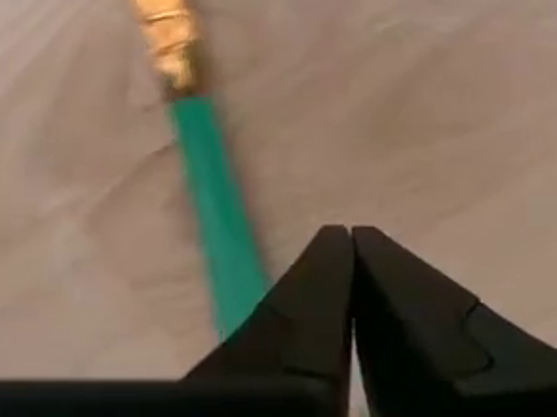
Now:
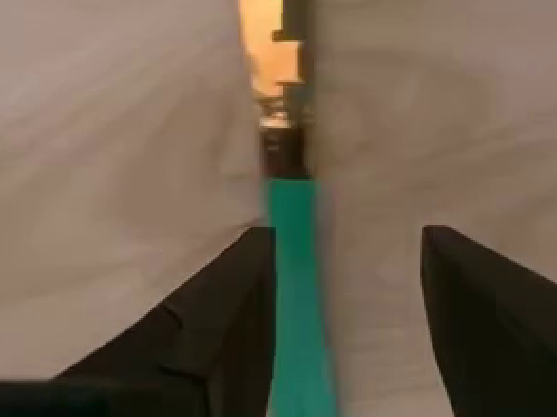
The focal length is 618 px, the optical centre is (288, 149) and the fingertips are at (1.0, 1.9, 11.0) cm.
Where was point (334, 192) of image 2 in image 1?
[234, 104]
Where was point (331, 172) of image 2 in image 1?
[229, 87]
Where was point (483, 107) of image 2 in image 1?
[348, 5]
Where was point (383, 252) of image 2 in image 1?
[288, 150]
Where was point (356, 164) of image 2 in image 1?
[249, 76]
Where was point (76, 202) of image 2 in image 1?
[3, 160]
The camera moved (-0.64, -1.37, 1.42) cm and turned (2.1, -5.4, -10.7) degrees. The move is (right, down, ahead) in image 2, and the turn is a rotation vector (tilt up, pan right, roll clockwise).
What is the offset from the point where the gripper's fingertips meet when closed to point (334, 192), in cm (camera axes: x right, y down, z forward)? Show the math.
In image 1: (234, 104)
Lens distortion: small
Corrected for the turn = (234, 104) rotated by (-2.1, 5.4, 10.7) degrees = (299, 123)
Parallax in y = 123 - 192 = -69 px
Pixels from centre = 123 - 149 = -26 px
Depth = (focal length * move down - pixels from centre * move ahead) / parallax = (618 * (-1.37) - (-26) * 1.42) / (-69) = (-846.66 - (-36.92)) / (-69) = -809.74 / (-69) = 11.7 cm
Right of the camera = (x - centre x) * depth / focal length = (334 - 288) * 11.7 / 618 = 0.9 cm
Down from the camera = (y - centre y) * depth / focal length = (192 - 149) * 11.7 / 618 = 0.8 cm
Offset = (right, down, depth) - fingertips = (0.9, 0.8, 11.7) - (1.0, 1.9, 11.0) = (-0.1, -1.1, 0.7) cm
Would the fingertips close on that exact spot? maybe
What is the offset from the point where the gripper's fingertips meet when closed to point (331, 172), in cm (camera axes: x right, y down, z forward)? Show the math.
In image 1: (229, 87)
Lens distortion: small
Corrected for the turn = (229, 87) rotated by (-2.1, 5.4, 10.7) degrees = (298, 105)
Parallax in y = 105 - 172 = -67 px
Pixels from centre = 105 - 149 = -44 px
Depth = (focal length * move down - pixels from centre * move ahead) / parallax = (618 * (-1.37) - (-44) * 1.42) / (-67) = (-846.66 - (-62.48)) / (-67) = -784.18 / (-67) = 11.7 cm
Right of the camera = (x - centre x) * depth / focal length = (331 - 288) * 11.7 / 618 = 0.8 cm
Down from the camera = (y - centre y) * depth / focal length = (172 - 149) * 11.7 / 618 = 0.4 cm
Offset = (right, down, depth) - fingertips = (0.8, 0.4, 11.7) - (1.0, 1.9, 11.0) = (-0.2, -1.5, 0.7) cm
Would the fingertips close on that exact spot? maybe
